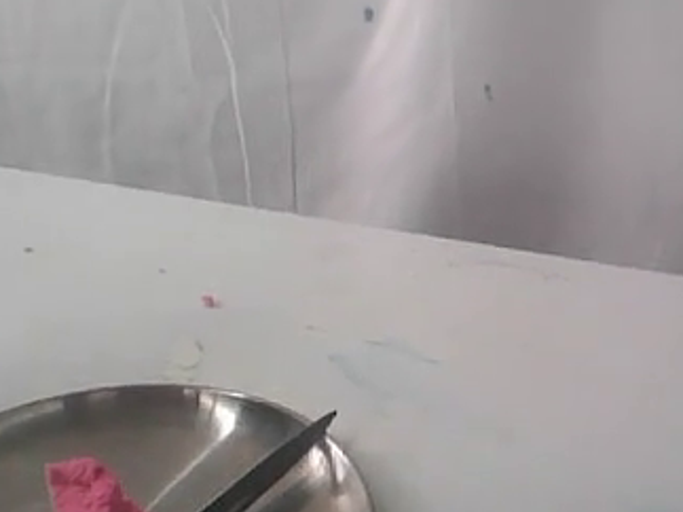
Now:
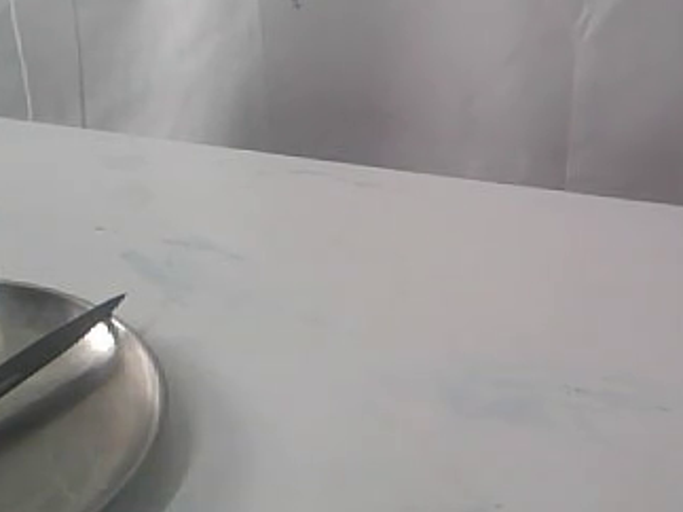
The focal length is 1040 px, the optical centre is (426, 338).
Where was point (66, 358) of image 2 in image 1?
[287, 476]
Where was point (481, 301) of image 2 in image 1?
[662, 419]
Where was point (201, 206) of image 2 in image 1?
[400, 300]
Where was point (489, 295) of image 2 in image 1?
[671, 413]
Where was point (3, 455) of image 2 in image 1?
out of view
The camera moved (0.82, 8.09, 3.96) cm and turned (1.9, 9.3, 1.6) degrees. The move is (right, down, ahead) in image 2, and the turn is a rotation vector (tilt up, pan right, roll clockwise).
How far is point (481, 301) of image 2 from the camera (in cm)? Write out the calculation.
In image 1: (662, 419)
Lens distortion: small
Without the rotation = (662, 419) rotated by (-1.9, -9.3, -1.6) degrees = (492, 447)
Disparity in y = 447 − 301 = 146 px
Pixels from centre = 447 − 338 = 109 px
Depth = (focal length × move down − pixels from centre × move ahead) ÷ disparity = (1040 × 8.09 − 109 × 3.96) ÷ 146 = (8413.6 − 431.64) ÷ 146 = 7981.96 ÷ 146 = 54.7 cm
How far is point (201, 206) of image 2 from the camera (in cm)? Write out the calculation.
In image 1: (400, 300)
Lens distortion: small
Without the rotation = (400, 300) rotated by (-1.9, -9.3, -1.6) degrees = (228, 337)
Disparity in y = 337 − 206 = 131 px
Pixels from centre = 337 − 338 = -1 px
Depth = (focal length × move down − pixels from centre × move ahead) ÷ disparity = (1040 × 8.09 − (-1) × 3.96) ÷ 131 = (8413.6 − (-3.96)) ÷ 131 = 8417.56 ÷ 131 = 64.3 cm
